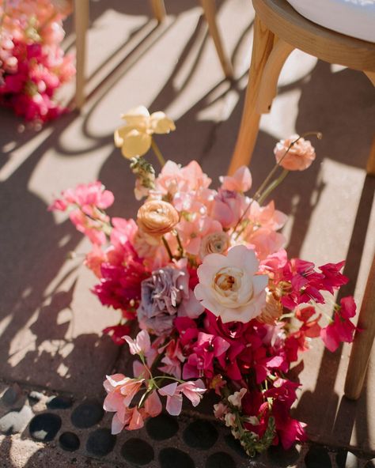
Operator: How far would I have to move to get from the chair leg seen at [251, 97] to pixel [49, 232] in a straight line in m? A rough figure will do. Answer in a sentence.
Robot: distance from the chair leg seen at [251, 97] to pixel [49, 232] is roughly 0.4 m
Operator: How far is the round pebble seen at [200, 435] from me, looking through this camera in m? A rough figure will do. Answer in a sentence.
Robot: Along the camera's viewing axis, the round pebble seen at [200, 435] is 1.2 m out.
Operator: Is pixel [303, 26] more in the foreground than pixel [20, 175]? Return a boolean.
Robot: True
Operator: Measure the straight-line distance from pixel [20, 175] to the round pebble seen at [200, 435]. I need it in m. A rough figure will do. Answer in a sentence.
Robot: The round pebble seen at [200, 435] lies at a distance from pixel [20, 175] of about 0.6 m.
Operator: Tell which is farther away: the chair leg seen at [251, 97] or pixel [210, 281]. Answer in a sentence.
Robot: Looking at the chair leg seen at [251, 97] and pixel [210, 281], the one further back is the chair leg seen at [251, 97].
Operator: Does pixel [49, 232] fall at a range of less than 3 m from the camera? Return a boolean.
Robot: True
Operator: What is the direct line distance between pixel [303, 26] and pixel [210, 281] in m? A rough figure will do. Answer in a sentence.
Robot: The Euclidean distance from pixel [303, 26] to pixel [210, 281] measures 0.3 m.
